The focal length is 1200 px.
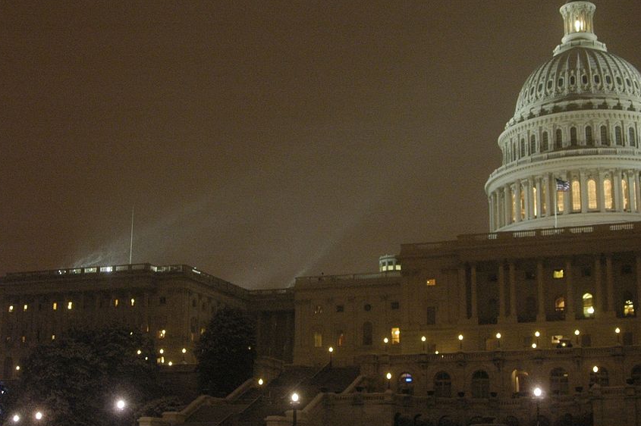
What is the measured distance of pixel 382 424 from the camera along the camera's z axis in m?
79.8

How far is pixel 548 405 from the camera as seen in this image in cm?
8038

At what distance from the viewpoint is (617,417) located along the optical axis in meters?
75.9

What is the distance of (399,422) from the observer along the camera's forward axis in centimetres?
8025

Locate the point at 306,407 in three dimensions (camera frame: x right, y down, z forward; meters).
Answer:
(-0.95, 12.80, 79.19)

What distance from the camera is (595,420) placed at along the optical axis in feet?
249

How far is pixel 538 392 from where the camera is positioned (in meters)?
80.1

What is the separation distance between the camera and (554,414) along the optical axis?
3133 inches

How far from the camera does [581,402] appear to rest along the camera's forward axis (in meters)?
79.2

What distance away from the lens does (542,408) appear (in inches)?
3164
